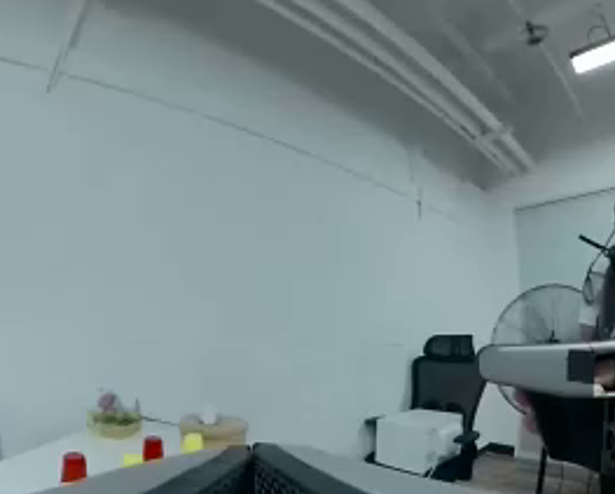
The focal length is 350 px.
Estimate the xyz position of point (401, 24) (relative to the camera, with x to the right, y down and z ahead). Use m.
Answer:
(0.811, -1.834, 2.683)

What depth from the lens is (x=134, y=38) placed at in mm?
1494

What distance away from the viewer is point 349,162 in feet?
7.627

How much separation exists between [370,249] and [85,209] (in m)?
1.683

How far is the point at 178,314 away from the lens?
1418mm

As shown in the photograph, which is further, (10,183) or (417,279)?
(417,279)

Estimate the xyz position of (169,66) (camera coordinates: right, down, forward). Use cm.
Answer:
(-67.2, -92.4, 159.4)

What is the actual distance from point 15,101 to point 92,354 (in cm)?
109.1

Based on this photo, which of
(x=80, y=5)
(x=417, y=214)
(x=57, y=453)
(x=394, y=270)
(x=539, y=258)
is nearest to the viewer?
(x=57, y=453)

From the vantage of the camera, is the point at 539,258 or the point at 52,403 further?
the point at 539,258

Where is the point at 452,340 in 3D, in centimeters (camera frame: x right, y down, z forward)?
(96.9, 60.8, 225.3)

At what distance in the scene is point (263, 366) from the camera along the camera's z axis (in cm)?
164.2

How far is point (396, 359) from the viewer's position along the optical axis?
2.301m

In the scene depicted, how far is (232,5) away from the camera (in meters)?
1.950

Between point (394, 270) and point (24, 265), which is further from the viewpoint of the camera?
point (394, 270)

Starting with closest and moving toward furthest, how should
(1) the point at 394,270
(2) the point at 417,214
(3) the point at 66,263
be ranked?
(3) the point at 66,263
(1) the point at 394,270
(2) the point at 417,214

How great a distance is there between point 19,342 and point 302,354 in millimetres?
1317

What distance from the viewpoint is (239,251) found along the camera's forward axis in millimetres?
1666

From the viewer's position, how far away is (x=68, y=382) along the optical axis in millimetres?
1080

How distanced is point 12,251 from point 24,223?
0.383 feet

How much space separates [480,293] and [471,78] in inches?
81.41

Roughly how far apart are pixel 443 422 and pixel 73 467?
1818 mm

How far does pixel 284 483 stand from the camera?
0.278 feet
